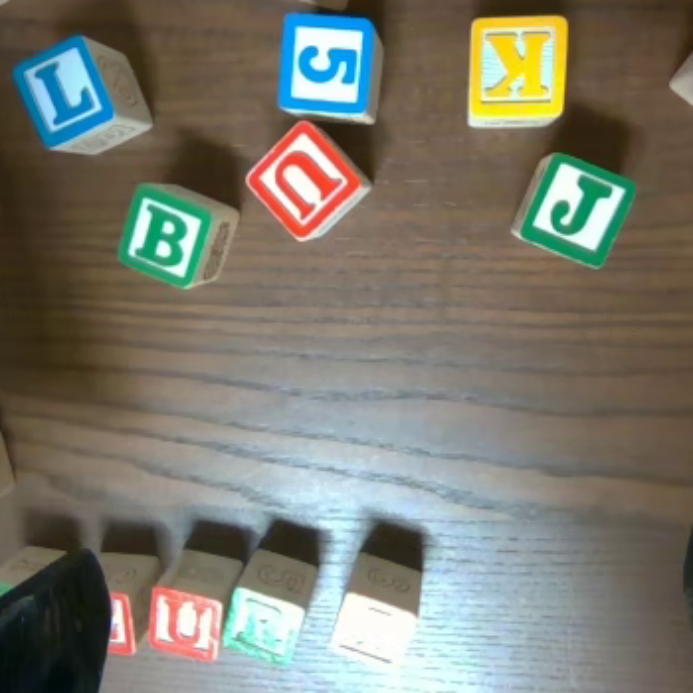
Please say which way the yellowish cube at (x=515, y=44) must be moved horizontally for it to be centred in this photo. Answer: Left
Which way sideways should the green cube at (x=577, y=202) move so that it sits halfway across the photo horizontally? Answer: Left
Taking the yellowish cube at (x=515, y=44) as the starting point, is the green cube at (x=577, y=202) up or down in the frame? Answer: Down
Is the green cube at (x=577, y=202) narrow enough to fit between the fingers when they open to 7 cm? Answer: Yep
